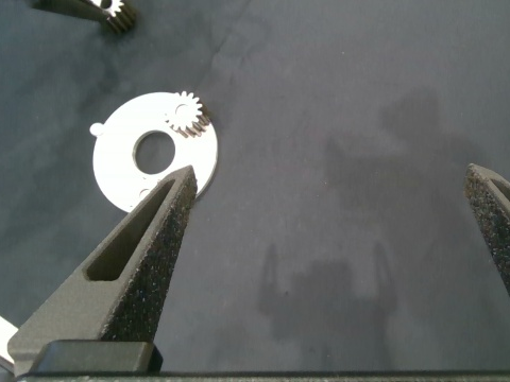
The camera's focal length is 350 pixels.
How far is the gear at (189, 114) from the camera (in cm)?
38.7
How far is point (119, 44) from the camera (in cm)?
41.0
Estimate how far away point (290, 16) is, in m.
0.398
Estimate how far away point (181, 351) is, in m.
0.340
